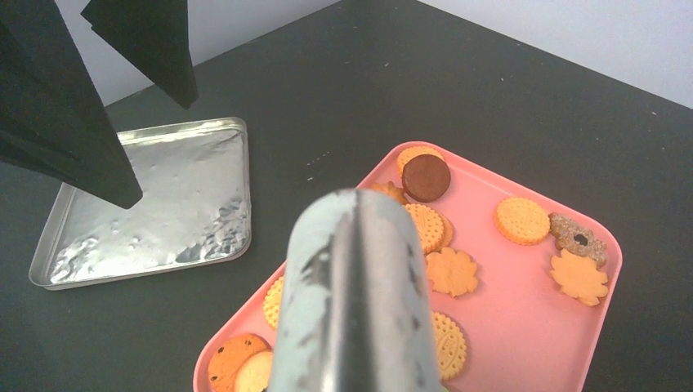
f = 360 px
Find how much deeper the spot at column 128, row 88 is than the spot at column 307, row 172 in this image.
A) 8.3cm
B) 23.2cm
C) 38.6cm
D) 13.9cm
D) 13.9cm
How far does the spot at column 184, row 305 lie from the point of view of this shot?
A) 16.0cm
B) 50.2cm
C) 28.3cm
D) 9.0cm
C) 28.3cm
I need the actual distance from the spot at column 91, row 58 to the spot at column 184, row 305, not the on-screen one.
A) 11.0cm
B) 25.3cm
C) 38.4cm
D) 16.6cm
C) 38.4cm
